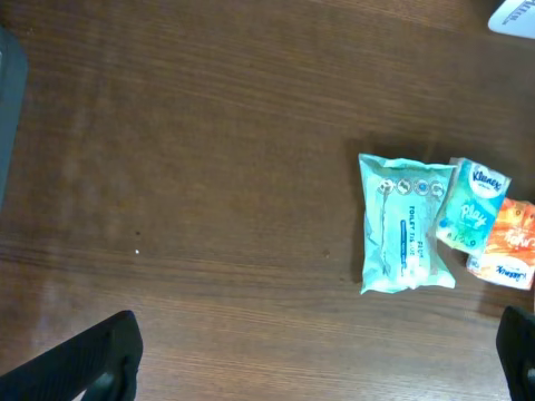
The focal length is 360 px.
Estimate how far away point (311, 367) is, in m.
0.334
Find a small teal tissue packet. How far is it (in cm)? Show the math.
Position in the image: (406, 183)
Edges: (406, 160), (408, 288)
Size in pixels = √((408 − 406)² + (288 − 160)²) = 128 px
Real size ≈ 11.1 cm
Depth = focal length × real size ÷ size in pixels = 360 × 11.1 ÷ 128 = 31.2 cm
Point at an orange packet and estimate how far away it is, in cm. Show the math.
Position in the image: (505, 266)
Edges: (496, 283), (520, 202)
Size in pixels = √((520 − 496)² + (283 − 202)²) = 84 px
Real size ≈ 7.6 cm
Depth = focal length × real size ÷ size in pixels = 360 × 7.6 ÷ 84 = 32.6 cm
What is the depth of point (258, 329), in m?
0.327
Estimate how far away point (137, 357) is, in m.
0.095
